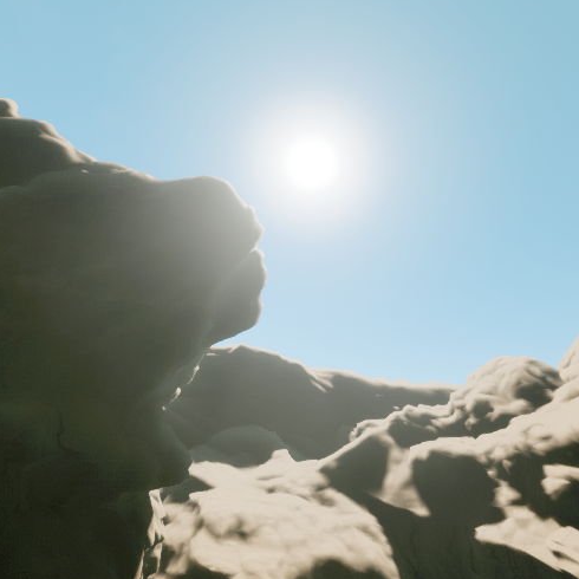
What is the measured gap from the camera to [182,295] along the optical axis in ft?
63.8

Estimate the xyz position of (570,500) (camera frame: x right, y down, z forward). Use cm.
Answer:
(1526, 1146, 2180)

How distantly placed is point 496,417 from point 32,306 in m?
35.1

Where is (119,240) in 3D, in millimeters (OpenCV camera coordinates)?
(-7985, -2315, 17363)

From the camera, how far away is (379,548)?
2644 cm

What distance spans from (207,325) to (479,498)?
22.8 m

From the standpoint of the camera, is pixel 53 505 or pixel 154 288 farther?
pixel 154 288

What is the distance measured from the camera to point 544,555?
2055 cm

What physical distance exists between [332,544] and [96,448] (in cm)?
1925

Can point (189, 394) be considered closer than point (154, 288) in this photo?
No

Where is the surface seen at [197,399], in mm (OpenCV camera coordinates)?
(-12450, 14768, 51281)

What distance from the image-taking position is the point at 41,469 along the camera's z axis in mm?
12740

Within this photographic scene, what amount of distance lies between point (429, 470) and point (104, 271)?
2821 cm

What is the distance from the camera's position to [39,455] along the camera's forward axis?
12329mm

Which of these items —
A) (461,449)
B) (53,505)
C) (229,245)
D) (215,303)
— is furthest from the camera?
(461,449)

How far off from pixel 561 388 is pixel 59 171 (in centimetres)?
3880

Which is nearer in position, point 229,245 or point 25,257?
point 25,257

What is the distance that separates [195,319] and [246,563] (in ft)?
48.0

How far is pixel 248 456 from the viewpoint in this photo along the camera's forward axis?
3902 cm

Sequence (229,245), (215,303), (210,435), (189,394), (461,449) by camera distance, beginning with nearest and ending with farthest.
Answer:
1. (229,245)
2. (215,303)
3. (461,449)
4. (210,435)
5. (189,394)

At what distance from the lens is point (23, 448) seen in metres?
12.0

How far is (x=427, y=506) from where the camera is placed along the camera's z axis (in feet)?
94.4

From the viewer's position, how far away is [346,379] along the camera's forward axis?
6599 cm
